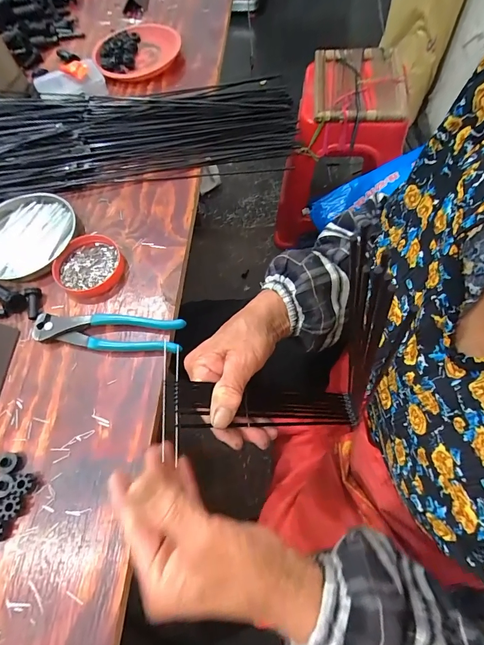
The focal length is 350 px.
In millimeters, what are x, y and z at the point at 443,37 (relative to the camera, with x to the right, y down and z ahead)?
(770, -1086, 1319)

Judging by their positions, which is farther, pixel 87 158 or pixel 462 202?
pixel 87 158

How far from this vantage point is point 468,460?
20.2 centimetres

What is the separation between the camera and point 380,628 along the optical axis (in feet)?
0.677

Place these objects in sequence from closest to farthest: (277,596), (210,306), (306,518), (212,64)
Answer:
(277,596)
(306,518)
(210,306)
(212,64)

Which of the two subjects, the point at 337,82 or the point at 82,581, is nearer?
the point at 82,581

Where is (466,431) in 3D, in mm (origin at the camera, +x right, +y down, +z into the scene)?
(132, 64, 204)

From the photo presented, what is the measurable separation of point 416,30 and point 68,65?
1.379 meters

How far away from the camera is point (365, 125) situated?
90.4 centimetres

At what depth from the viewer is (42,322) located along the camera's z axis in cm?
38.4

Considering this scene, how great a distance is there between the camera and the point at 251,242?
140.1 centimetres

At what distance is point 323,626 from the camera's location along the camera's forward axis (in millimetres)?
214

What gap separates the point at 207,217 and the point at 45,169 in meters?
0.989

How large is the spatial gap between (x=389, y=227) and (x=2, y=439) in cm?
42.3

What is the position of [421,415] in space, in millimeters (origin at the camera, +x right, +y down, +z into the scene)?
(124, 64, 240)

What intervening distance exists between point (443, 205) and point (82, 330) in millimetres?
360

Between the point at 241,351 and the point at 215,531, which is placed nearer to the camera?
the point at 215,531

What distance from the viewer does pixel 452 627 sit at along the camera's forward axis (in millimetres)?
236

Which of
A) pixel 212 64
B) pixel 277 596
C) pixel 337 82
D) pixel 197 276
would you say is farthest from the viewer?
pixel 197 276

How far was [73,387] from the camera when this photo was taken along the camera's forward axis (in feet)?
1.188

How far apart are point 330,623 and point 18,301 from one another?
0.427 meters

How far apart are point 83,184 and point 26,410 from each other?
1.031ft

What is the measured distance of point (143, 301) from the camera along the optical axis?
1.310 ft
